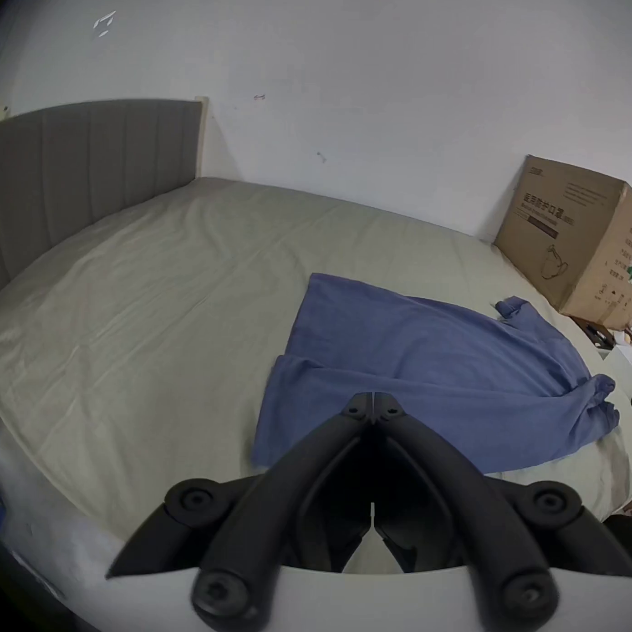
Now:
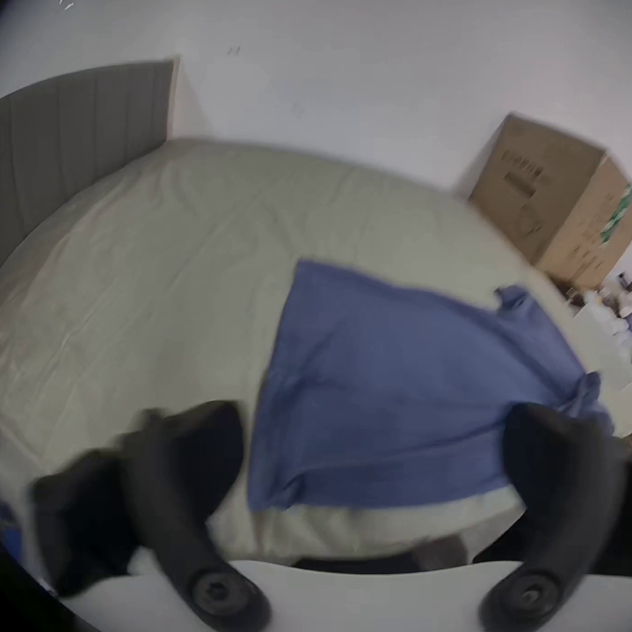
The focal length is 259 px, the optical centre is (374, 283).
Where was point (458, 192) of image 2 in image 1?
[481, 238]
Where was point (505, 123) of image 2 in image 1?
[524, 165]
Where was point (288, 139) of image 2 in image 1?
[314, 185]
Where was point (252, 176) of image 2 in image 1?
[276, 219]
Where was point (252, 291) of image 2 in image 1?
[267, 332]
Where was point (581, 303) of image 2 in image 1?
[610, 346]
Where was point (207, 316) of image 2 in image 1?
[218, 353]
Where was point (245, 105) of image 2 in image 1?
[272, 150]
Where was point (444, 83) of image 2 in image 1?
[464, 128]
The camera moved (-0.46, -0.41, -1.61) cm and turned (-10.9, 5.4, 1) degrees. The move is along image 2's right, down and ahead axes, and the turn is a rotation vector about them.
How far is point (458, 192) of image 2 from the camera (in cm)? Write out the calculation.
In image 1: (481, 238)
Lens distortion: too large to triangulate
Depth by eye ≈ 123.9 cm
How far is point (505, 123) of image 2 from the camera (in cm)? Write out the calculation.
In image 1: (524, 165)
Lens distortion: too large to triangulate
Depth by eye ≈ 99.5 cm
